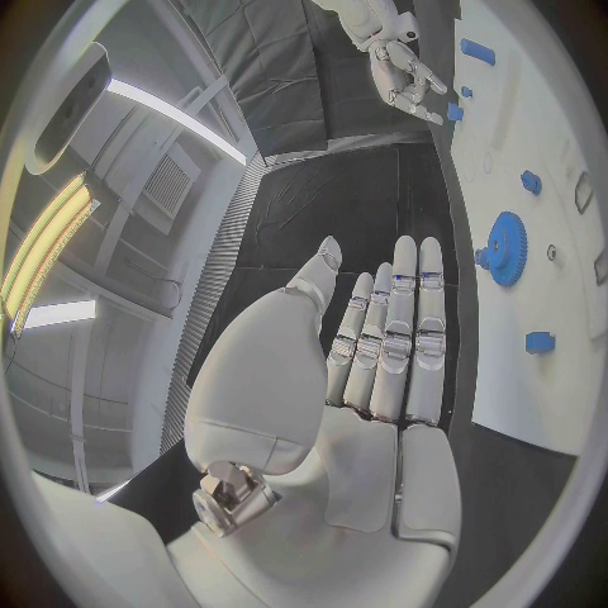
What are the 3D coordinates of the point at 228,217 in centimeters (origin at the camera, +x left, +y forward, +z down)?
(72.6, 142.2, -65.5)

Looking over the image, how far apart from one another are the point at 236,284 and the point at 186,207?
1.345 m

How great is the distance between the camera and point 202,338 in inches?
44.45

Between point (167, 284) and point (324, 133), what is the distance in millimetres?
1848

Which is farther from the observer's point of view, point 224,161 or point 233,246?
point 224,161

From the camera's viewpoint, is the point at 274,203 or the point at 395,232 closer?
the point at 395,232

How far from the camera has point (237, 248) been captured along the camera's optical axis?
47.00 inches

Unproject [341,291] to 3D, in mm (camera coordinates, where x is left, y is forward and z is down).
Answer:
(-147, 734, -48)

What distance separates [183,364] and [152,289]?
858 mm

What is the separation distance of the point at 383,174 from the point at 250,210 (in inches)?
39.14

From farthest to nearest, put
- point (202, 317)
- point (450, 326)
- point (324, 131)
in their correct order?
point (202, 317), point (324, 131), point (450, 326)

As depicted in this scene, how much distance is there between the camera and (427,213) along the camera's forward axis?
0.624 metres

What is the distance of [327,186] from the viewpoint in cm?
93.6

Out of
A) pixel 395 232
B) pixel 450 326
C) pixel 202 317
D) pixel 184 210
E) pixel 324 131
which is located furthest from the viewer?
pixel 184 210

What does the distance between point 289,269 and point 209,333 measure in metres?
0.672

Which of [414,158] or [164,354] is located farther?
[164,354]

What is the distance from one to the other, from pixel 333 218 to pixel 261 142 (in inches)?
33.71

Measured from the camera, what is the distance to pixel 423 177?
66.8cm

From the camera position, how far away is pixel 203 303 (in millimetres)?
1242

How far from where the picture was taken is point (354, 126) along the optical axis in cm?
95.1

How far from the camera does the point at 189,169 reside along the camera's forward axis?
1.544 m

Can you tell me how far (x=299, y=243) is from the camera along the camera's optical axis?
0.913m

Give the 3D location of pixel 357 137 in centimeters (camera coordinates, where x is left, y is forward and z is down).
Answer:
(-36.2, 98.6, -96.5)
